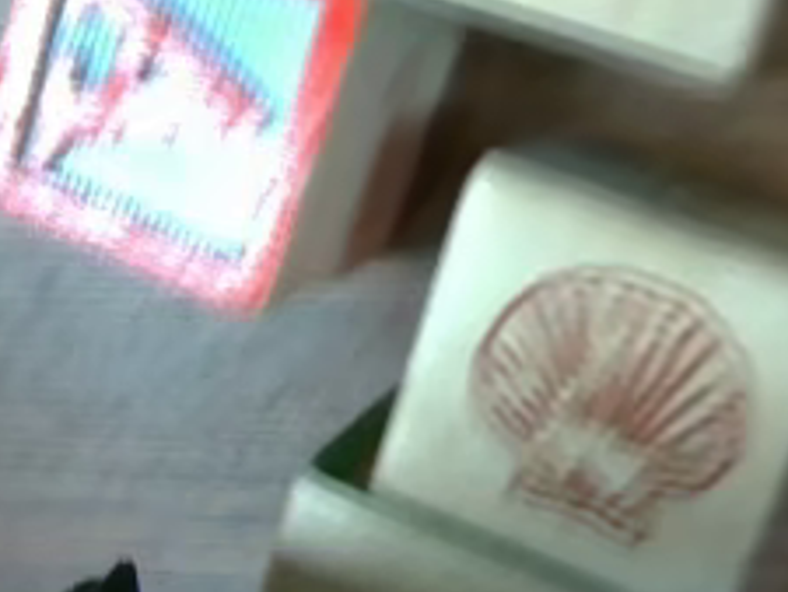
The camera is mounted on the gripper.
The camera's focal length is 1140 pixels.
The span of the red drawing near column 611, row 362 from edge to edge is 22 mm.
The range from the camera to the red drawing near column 611, row 362 is 88 mm.
